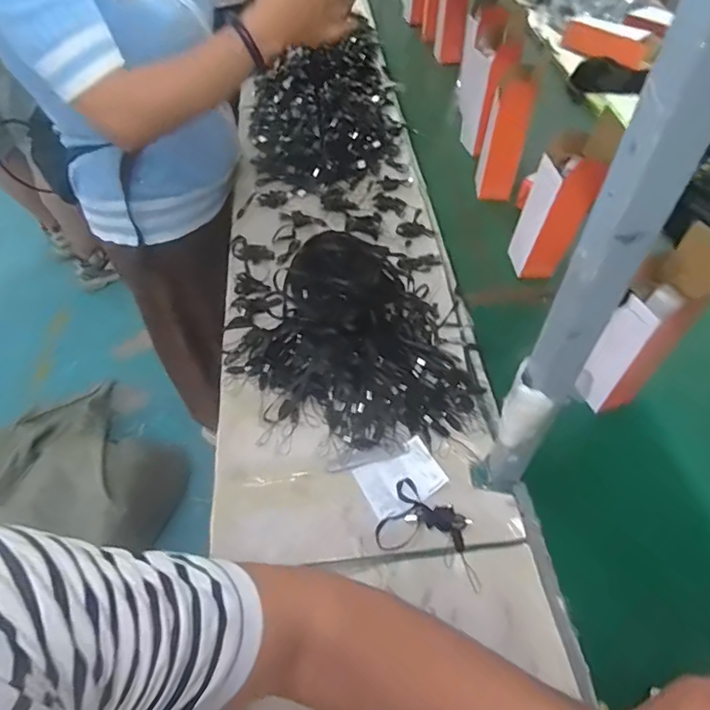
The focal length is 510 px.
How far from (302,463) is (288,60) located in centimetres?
90.8

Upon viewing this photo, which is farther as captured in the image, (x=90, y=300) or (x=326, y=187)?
(x=90, y=300)

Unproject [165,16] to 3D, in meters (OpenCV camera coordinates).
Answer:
(-0.248, -0.443, 0.663)

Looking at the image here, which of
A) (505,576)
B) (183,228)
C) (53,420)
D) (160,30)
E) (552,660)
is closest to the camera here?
(552,660)

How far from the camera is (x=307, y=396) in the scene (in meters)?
0.64

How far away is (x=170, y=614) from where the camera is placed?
27.0cm

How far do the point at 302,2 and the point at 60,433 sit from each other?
3.921 ft

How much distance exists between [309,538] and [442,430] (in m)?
0.20

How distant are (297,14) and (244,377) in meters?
0.45

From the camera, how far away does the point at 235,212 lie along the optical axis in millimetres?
879

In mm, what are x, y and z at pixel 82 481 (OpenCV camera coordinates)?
(-599, 277, 1114)

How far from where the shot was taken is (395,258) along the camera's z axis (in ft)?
2.60

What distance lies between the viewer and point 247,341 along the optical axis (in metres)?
0.69

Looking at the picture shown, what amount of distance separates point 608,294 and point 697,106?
124 millimetres

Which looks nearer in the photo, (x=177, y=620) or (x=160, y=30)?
(x=177, y=620)

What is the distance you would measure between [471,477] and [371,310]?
10.00 inches

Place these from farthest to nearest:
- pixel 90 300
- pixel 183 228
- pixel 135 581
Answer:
pixel 90 300, pixel 183 228, pixel 135 581

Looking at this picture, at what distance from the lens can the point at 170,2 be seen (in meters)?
0.66

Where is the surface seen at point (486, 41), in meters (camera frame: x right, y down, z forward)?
(0.223, -0.530, 0.857)

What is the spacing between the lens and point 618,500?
0.62 m

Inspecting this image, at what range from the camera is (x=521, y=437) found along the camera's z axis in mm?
484

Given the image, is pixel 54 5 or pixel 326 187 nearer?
pixel 54 5

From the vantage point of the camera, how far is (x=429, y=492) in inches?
22.11
